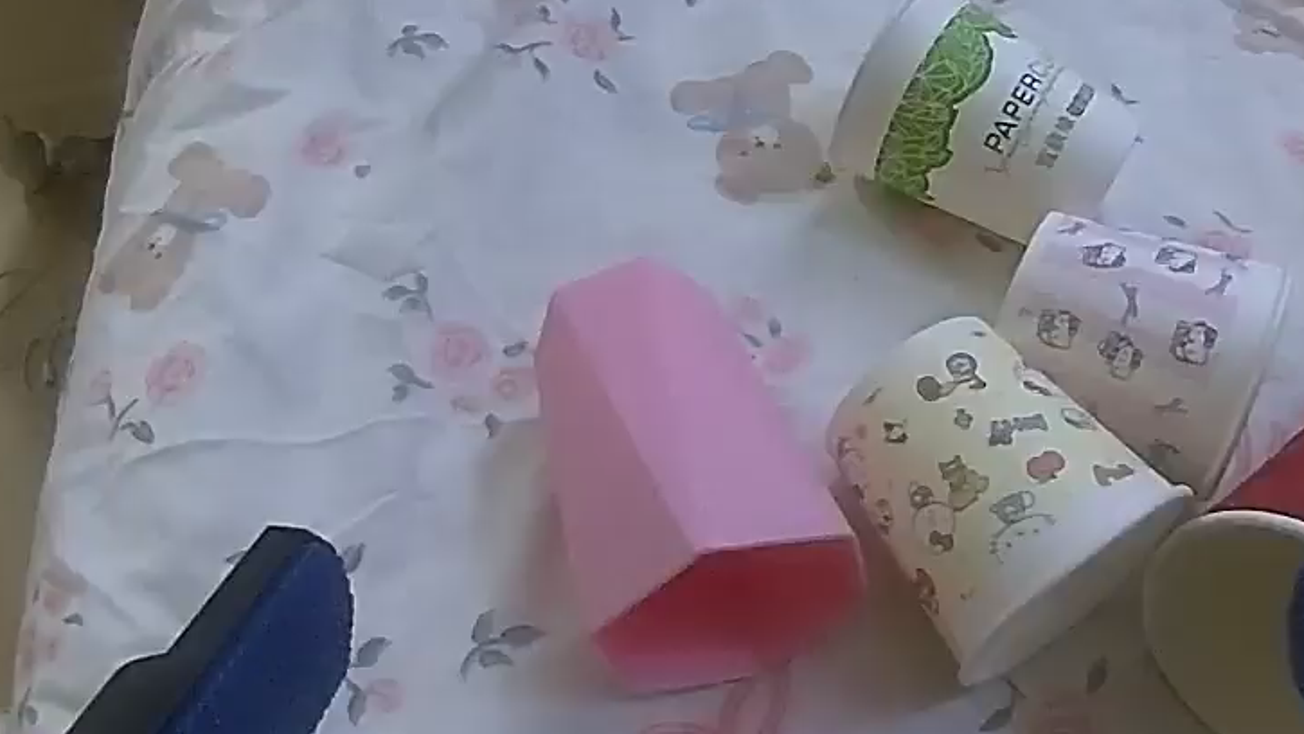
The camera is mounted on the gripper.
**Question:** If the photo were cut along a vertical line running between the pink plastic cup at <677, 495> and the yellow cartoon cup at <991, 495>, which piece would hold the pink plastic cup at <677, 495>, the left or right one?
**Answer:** Left.

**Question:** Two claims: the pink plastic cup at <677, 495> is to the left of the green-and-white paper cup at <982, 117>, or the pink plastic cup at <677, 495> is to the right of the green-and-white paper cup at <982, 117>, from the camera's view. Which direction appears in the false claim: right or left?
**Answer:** Right.

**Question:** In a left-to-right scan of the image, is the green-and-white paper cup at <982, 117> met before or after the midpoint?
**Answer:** After.

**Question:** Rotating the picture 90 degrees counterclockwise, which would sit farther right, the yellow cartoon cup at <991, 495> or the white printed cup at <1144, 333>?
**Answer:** The yellow cartoon cup.

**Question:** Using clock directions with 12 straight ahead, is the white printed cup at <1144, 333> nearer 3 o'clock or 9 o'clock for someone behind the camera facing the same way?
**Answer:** 3 o'clock.

